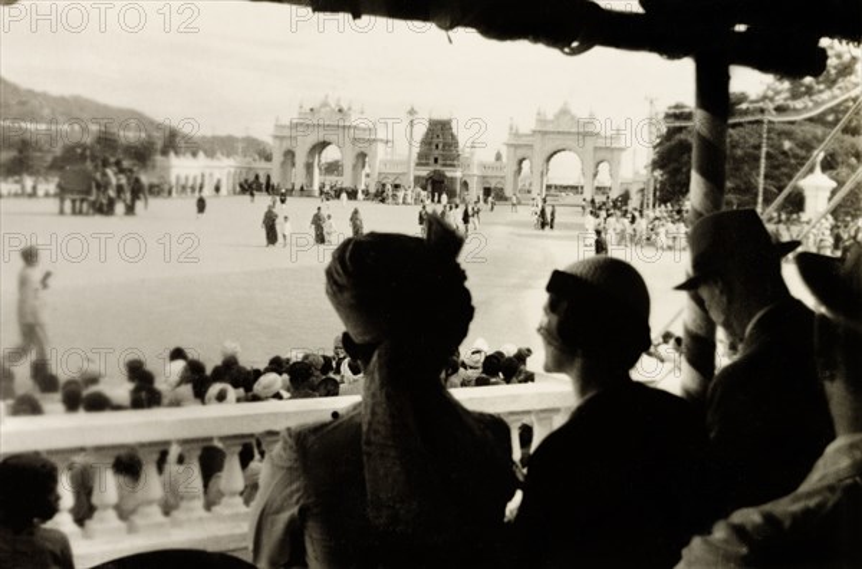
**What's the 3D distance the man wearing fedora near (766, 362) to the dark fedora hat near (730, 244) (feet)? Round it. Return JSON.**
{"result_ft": 1}

